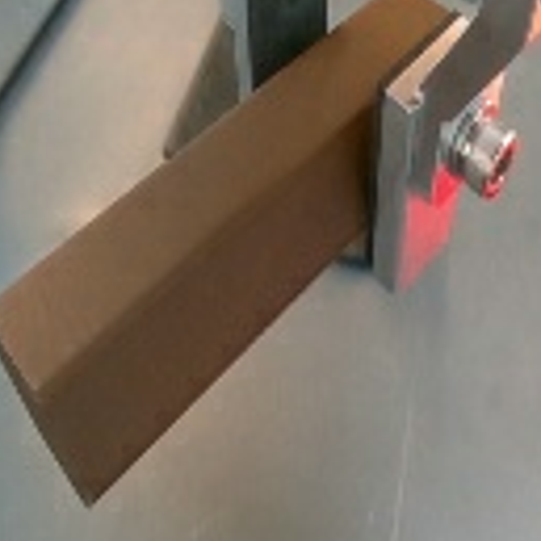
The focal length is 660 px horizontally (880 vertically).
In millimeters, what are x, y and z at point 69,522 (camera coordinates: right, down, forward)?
(-78, 74, 257)

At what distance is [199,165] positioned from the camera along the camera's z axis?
11.6 centimetres

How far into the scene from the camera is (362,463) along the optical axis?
10.44 inches

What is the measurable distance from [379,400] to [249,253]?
17.8 centimetres

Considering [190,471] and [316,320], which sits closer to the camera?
[190,471]

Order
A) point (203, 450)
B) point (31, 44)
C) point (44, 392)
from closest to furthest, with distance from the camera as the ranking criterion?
point (44, 392)
point (203, 450)
point (31, 44)

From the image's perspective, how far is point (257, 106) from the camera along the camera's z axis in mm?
124

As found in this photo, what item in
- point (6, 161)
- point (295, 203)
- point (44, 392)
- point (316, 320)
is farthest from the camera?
point (6, 161)

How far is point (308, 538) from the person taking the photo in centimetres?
24.9

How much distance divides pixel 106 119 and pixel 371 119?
27.9 centimetres

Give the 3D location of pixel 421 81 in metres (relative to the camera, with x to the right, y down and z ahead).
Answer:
(0.026, -0.024, 0.112)

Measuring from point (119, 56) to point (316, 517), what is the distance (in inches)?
10.05

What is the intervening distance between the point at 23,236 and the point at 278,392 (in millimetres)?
146

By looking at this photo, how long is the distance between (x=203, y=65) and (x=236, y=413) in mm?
141

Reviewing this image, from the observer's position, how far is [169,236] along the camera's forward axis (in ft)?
0.355

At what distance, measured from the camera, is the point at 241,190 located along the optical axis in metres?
0.114

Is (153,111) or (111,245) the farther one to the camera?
(153,111)

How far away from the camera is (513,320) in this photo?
299mm

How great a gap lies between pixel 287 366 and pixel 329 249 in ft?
0.530

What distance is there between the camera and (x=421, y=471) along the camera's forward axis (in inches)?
10.33

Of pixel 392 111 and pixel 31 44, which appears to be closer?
pixel 392 111

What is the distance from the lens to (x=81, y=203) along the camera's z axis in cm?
34.6

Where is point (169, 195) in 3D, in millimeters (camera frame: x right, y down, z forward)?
(-17, -10, 113)
